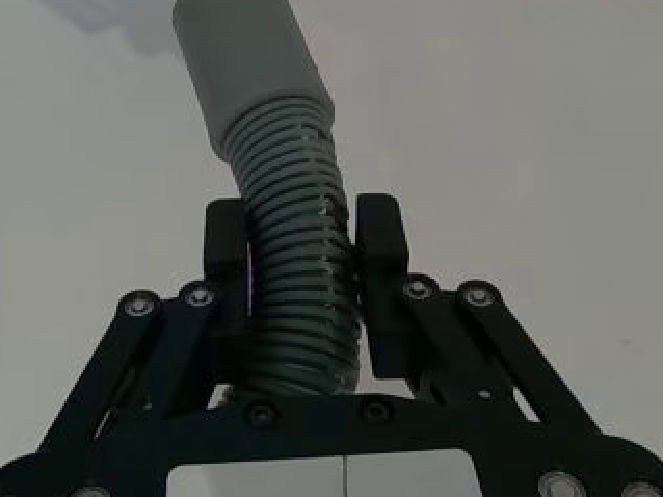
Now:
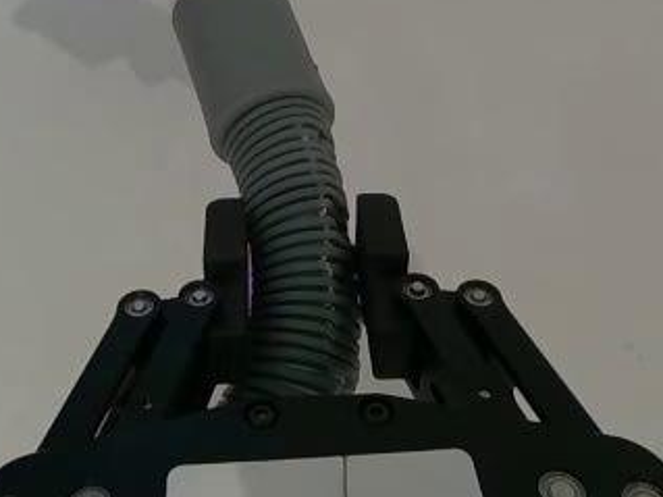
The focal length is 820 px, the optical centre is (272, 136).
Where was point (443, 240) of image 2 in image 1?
[443, 227]
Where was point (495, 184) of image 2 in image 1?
[496, 177]
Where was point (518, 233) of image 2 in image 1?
[515, 225]
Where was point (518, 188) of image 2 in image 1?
[518, 182]
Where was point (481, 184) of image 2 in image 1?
[482, 176]
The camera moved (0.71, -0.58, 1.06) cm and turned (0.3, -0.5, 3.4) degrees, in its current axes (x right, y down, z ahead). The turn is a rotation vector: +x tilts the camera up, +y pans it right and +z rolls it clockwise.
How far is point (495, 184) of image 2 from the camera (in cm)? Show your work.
In image 1: (496, 177)
Lens distortion: small
Corrected for the turn = (496, 177) rotated by (-0.3, 0.5, -3.4) degrees = (506, 168)
Parallax in y = 168 - 184 = -16 px
Pixels from centre = 168 - 136 = 32 px
Depth = (focal length * move down - pixels from centre * move ahead) / parallax = (820 * (-0.58) - 32 * 1.06) / (-16) = (-475.6 - 33.92) / (-16) = -509.52 / (-16) = 31.8 cm
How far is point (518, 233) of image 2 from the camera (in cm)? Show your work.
In image 1: (515, 225)
Lens distortion: small
Corrected for the turn = (515, 225) rotated by (-0.3, 0.5, -3.4) degrees = (528, 215)
Parallax in y = 215 - 233 = -18 px
Pixels from centre = 215 - 136 = 79 px
Depth = (focal length * move down - pixels from centre * move ahead) / parallax = (820 * (-0.58) - 79 * 1.06) / (-18) = (-475.6 - 83.74) / (-18) = -559.34 / (-18) = 31.1 cm
